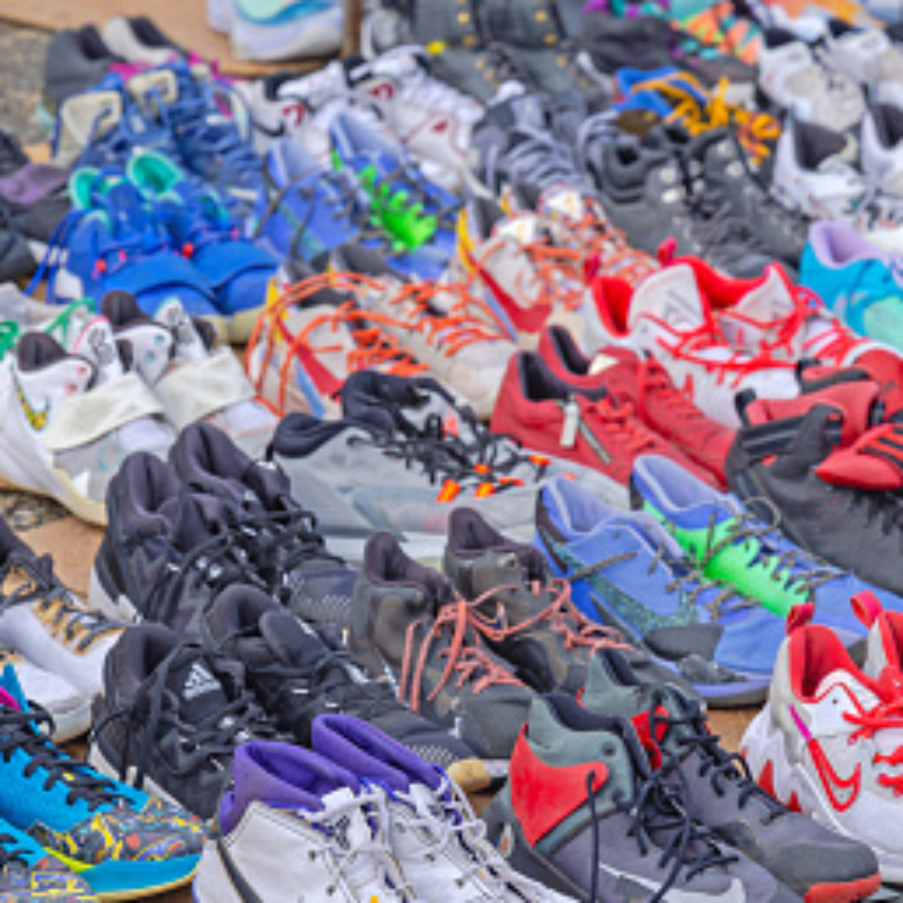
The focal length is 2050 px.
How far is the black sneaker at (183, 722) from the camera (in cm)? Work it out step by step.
Opposite edges: (109, 651), (281, 738)
Physical span parallel to the image plane ≈ 26.5 cm
Apparent span = √((281 - 109)² + (738 - 651)²) = 193 px
Distance from the camera = focal length · physical span / apparent span = 2050 · 26.5 / 193 = 281.5 cm
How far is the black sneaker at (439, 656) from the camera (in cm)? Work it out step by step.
Opposite edges: (358, 578), (522, 725)
Physical span parallel to the image plane ≈ 32.9 cm
Apparent span = √((522 - 358)² + (725 - 578)²) = 220 px
Distance from the camera = focal length · physical span / apparent span = 2050 · 32.9 / 220 = 306.6 cm
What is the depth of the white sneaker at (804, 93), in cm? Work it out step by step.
Opposite edges: (761, 51), (856, 125)
Physical span parallel to the image plane ≈ 33.3 cm
Apparent span = √((856 - 761)² + (125 - 51)²) = 120 px
Distance from the camera = focal length · physical span / apparent span = 2050 · 33.3 / 120 = 568.9 cm
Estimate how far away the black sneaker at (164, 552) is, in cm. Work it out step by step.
Opposite edges: (151, 452), (151, 621)
Physical span parallel to the image plane ≈ 26.9 cm
Apparent span = 621 - 452 = 169 px
Distance from the camera = focal length · physical span / apparent span = 2050 · 26.9 / 169 = 326.3 cm
